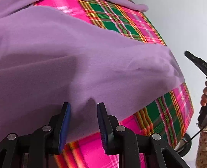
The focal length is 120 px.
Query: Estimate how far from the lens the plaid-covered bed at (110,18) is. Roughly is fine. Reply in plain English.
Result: Along the camera's viewing axis, the plaid-covered bed at (110,18) is 26 cm out.
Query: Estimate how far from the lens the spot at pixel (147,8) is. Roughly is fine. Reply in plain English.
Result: Along the camera's viewing axis, the spot at pixel (147,8) is 41 cm out.
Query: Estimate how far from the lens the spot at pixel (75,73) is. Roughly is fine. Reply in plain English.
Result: Along the camera's viewing axis, the spot at pixel (75,73) is 13 cm out.
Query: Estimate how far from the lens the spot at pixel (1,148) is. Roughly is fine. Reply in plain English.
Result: Along the camera's viewing axis, the spot at pixel (1,148) is 4 cm out.
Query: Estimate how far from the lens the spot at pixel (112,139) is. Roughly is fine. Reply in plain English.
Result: Along the camera's viewing axis, the spot at pixel (112,139) is 7 cm out.
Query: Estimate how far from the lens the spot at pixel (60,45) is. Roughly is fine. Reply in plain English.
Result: Along the camera's viewing axis, the spot at pixel (60,45) is 13 cm out.
